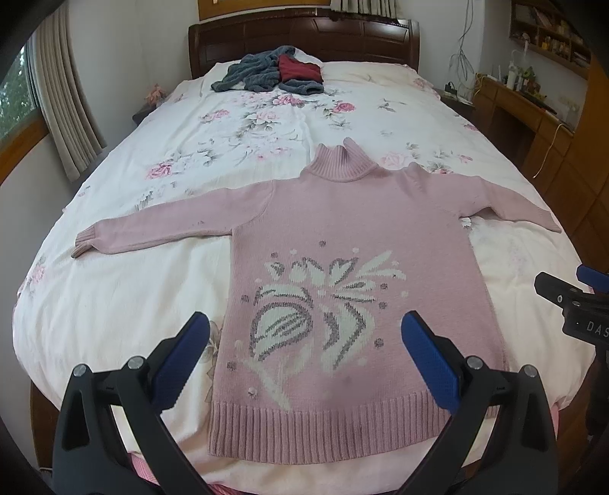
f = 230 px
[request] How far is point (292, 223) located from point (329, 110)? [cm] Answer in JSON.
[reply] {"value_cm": 62}
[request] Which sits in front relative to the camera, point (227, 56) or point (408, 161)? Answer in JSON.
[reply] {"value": "point (408, 161)"}
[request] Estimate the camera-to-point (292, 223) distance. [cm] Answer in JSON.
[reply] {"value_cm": 43}
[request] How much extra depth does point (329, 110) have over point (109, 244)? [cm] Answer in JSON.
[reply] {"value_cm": 40}
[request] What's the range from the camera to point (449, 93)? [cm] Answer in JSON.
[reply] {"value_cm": 132}
